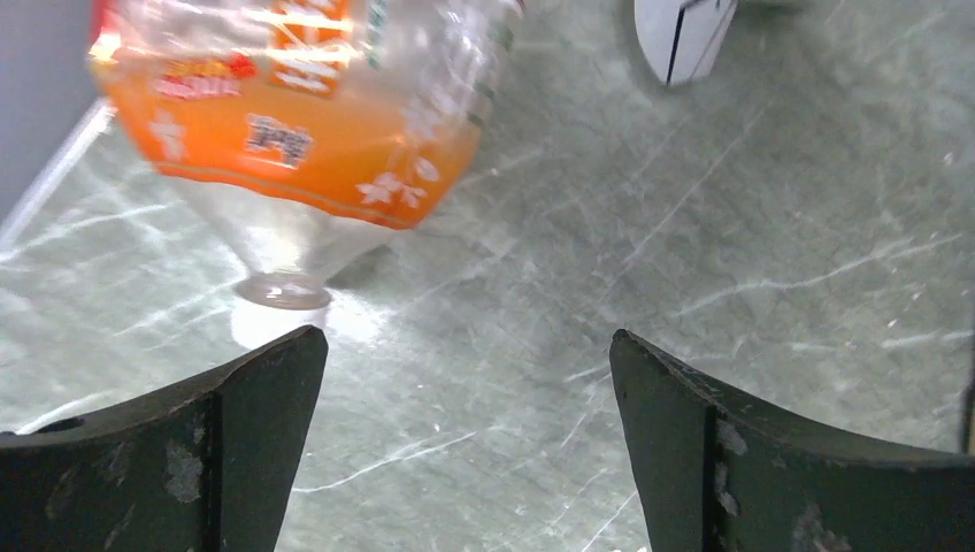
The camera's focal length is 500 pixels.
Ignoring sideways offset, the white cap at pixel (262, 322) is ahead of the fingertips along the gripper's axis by 0.01 meters.
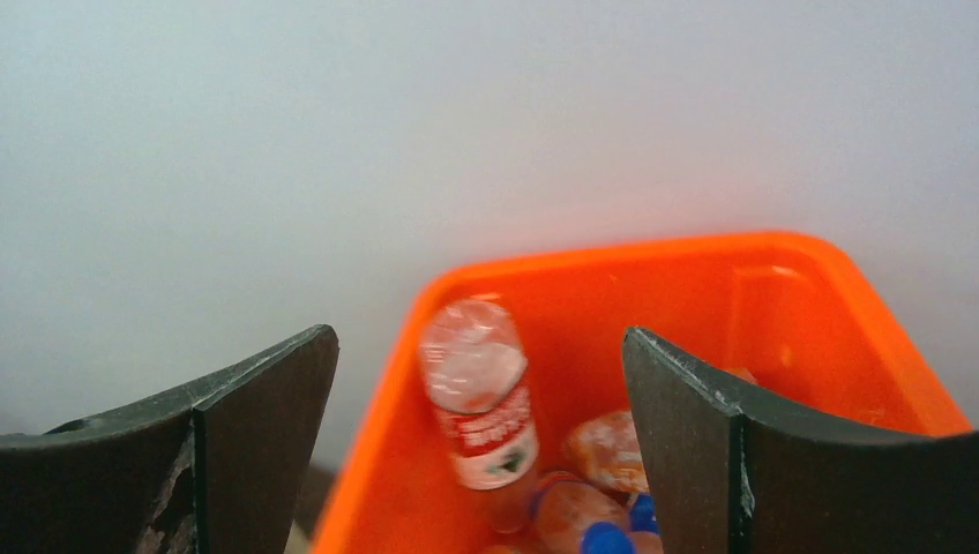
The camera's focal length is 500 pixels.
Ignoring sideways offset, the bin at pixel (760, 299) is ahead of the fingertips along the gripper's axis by 0.14 meters.
